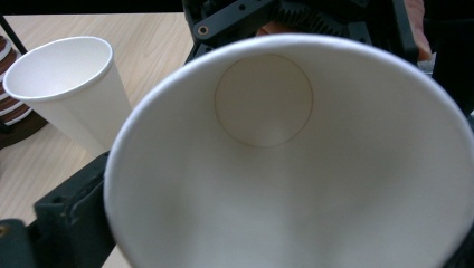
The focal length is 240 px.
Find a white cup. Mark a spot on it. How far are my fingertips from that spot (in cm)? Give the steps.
Where the fingertips would meet: at (257, 150), depth ≈ 11.4 cm
White cup: at (63, 78), depth ≈ 20.6 cm
Forward = object depth − fingertip depth = 20.6 − 11.4 = 9.2 cm
Right of the fingertips ≈ -15.9 cm
Down from the fingertips ≈ -5.5 cm
Total distance = √(forward² + right² + down²) = √(9.2² + (-15.9)² + (-5.5)²) = 19.2 cm
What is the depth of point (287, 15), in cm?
12.5
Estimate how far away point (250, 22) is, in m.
0.125
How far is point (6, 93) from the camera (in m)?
0.230
